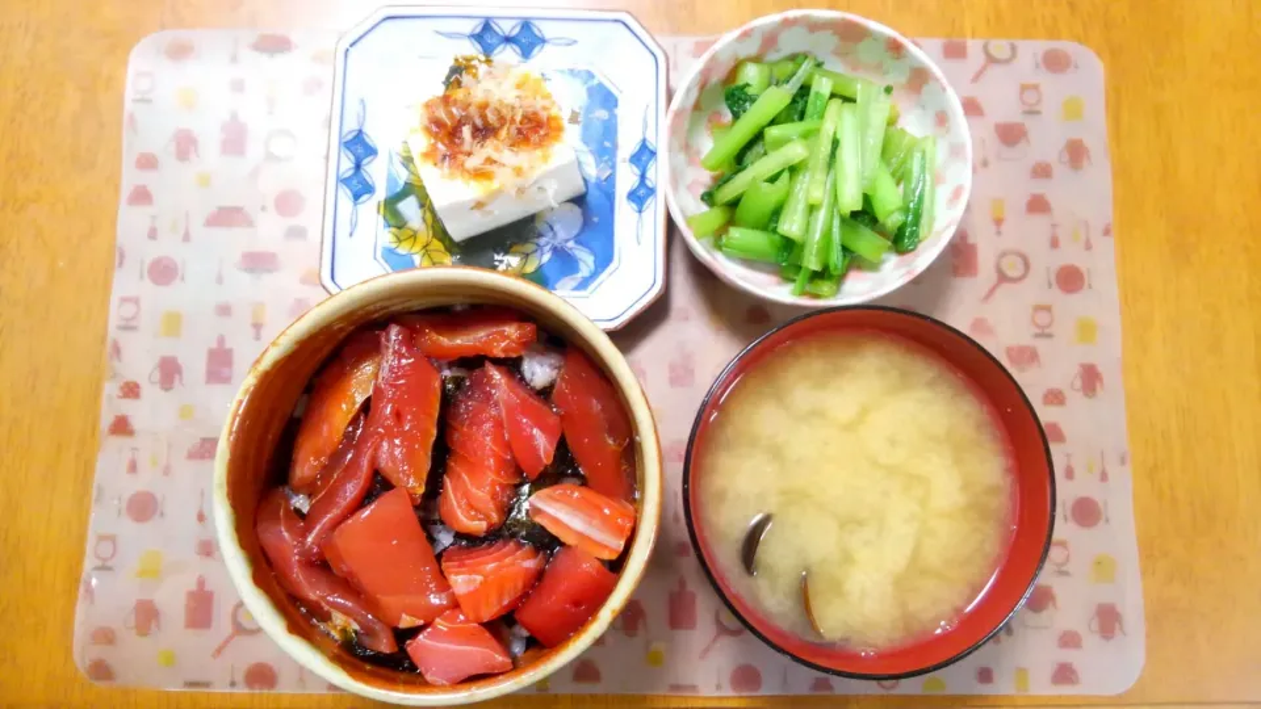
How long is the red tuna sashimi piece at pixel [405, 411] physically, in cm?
5.4cm
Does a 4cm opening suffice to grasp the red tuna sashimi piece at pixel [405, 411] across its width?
yes
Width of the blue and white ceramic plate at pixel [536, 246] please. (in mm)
131mm
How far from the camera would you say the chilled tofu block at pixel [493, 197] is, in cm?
42.9cm
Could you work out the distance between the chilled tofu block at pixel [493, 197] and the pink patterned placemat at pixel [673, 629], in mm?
178mm
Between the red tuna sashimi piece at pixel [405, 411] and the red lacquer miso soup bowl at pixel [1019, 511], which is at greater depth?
the red lacquer miso soup bowl
